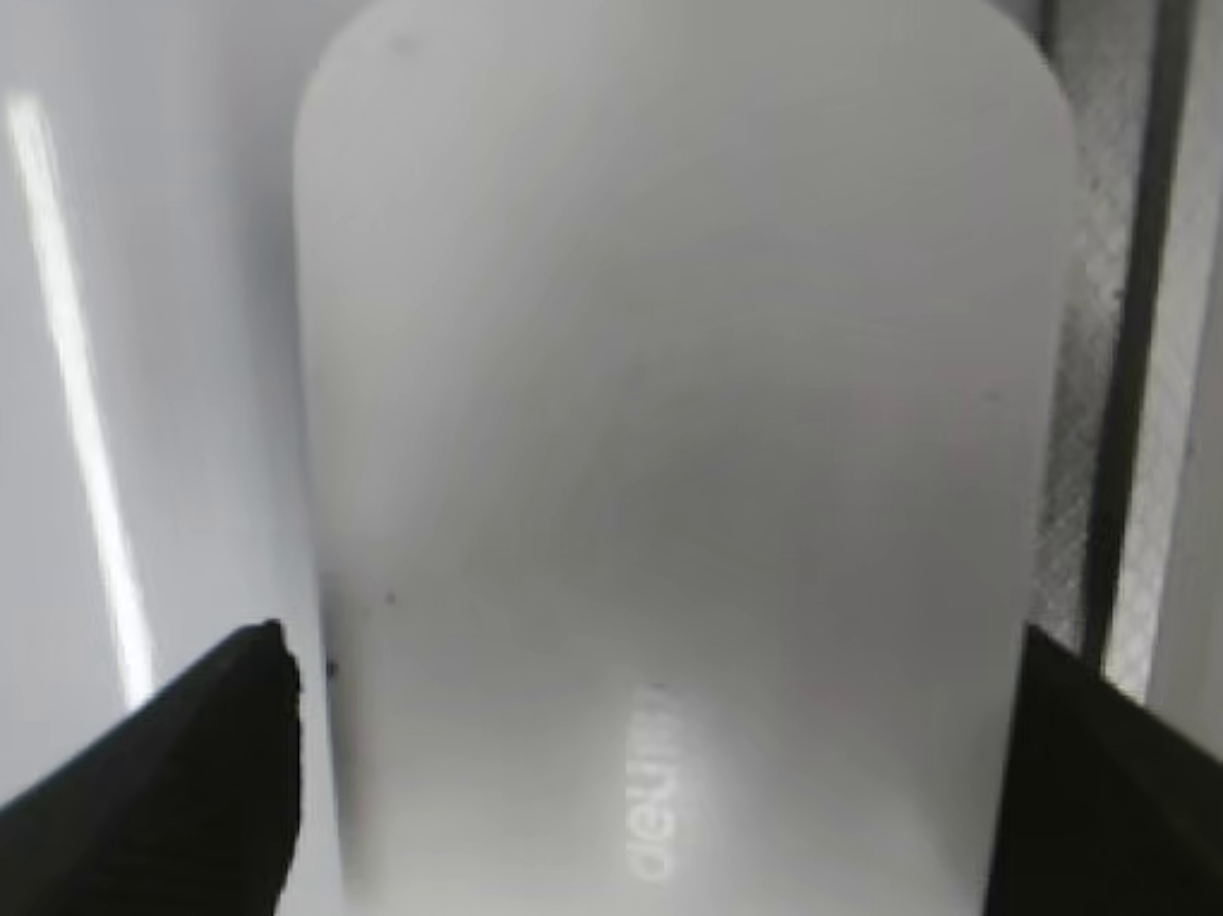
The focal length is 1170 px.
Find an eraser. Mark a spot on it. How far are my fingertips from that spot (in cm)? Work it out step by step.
Where the fingertips would meet: at (620, 694), depth ≈ 12.1 cm
Eraser: at (677, 514), depth ≈ 9.7 cm
Forward = object depth - fingertip depth = 9.7 - 12.1 = -2.4 cm
Right of the fingertips ≈ 0.5 cm
Down from the fingertips ≈ -2.0 cm
Distance = sqrt(forward^2 + right^2 + down^2) = sqrt((-2.4)^2 + 0.5^2 + (-2.0)^2) = 3.2 cm
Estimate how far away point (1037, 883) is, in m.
0.100
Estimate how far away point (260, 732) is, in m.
0.107
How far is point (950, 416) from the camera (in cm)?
9.3
